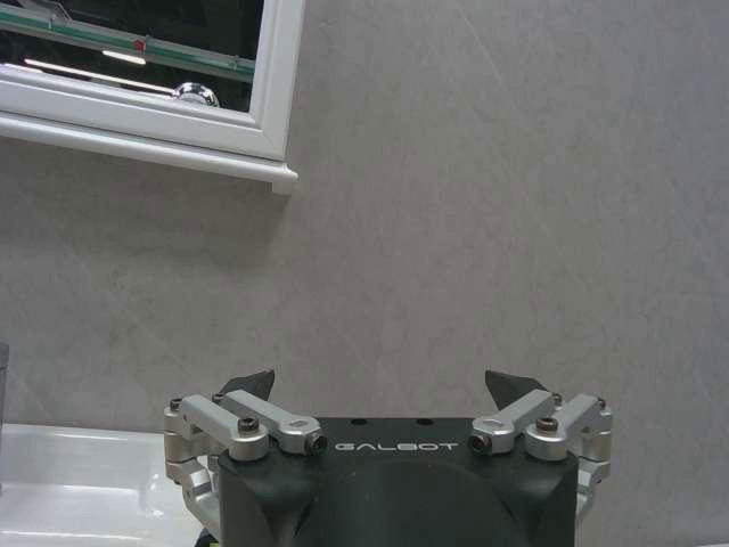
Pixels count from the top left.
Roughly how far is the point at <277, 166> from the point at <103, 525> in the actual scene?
18.4 in.
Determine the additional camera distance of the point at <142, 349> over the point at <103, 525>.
3.6 in.
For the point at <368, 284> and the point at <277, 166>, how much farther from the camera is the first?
5.4 in.
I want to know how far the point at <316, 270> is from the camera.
25.2 in.
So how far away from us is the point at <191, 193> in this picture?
23.5 in.
